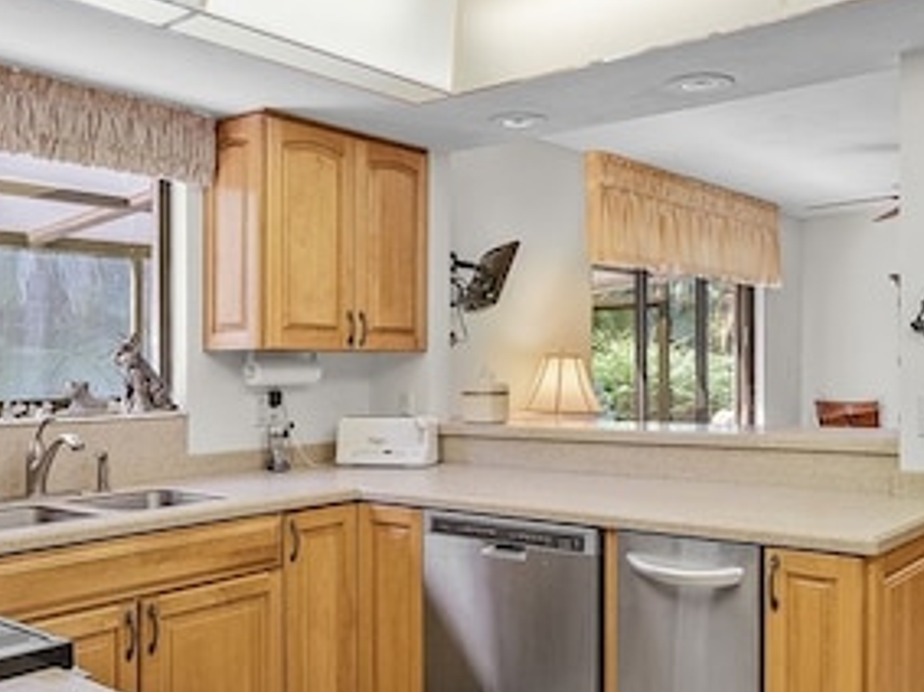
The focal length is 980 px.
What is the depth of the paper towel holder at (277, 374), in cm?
363.7
